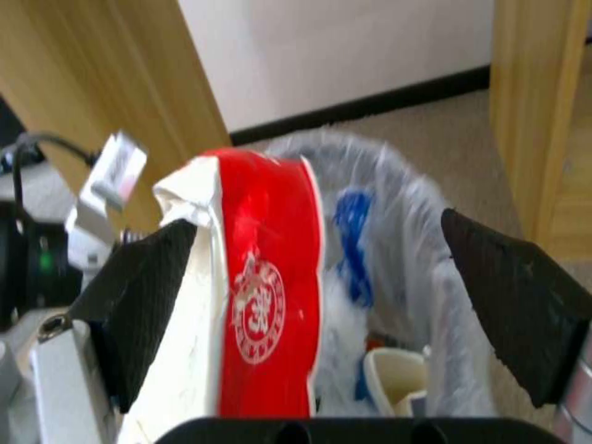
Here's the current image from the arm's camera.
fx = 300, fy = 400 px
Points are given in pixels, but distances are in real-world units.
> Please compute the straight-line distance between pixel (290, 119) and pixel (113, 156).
0.794 meters
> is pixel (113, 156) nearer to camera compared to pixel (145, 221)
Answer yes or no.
yes
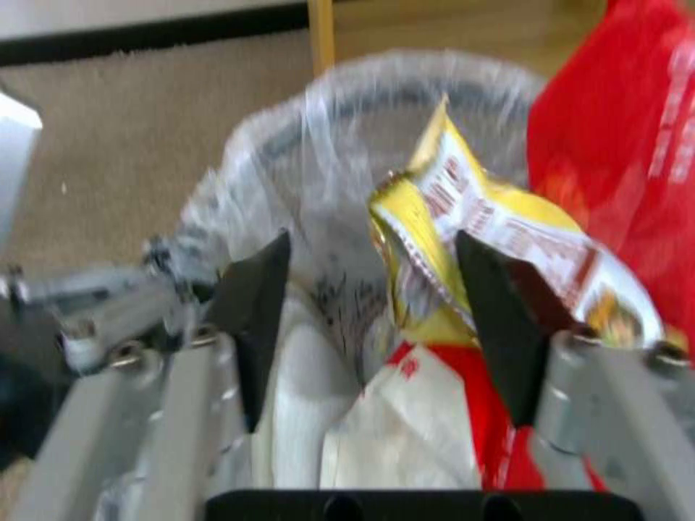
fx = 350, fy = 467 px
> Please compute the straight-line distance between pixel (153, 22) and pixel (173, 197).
0.396 meters
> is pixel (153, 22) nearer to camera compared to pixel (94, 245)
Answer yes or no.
no
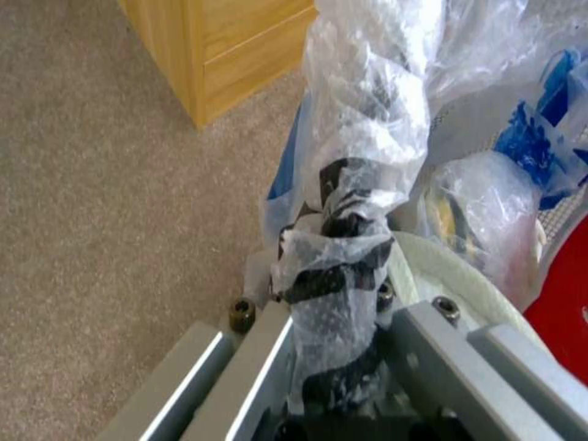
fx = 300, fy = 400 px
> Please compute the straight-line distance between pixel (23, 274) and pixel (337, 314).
0.420 meters
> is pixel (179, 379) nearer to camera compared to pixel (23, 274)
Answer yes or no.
yes
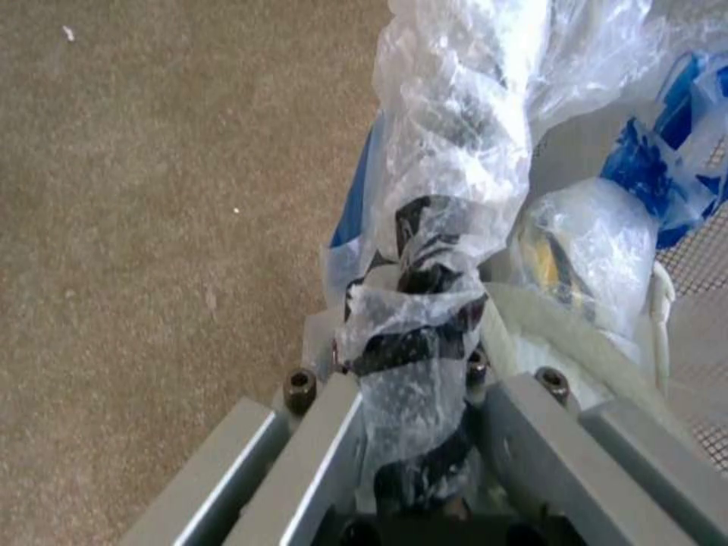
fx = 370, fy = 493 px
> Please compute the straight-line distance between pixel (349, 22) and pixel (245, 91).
0.175 meters
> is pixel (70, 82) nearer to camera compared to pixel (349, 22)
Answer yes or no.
yes
